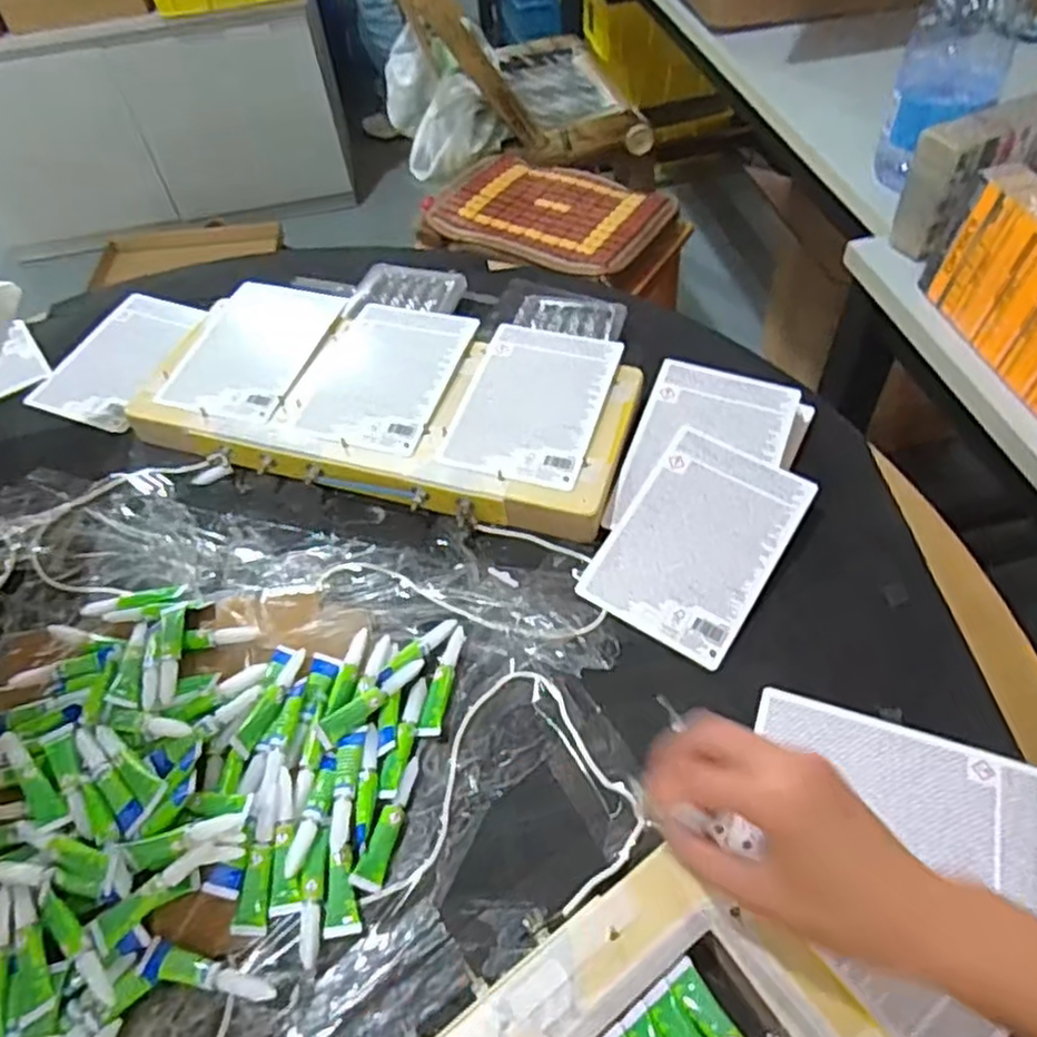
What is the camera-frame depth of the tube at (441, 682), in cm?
53.2
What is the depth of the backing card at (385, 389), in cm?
68.0
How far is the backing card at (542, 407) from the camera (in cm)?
64.9
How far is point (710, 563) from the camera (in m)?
0.579
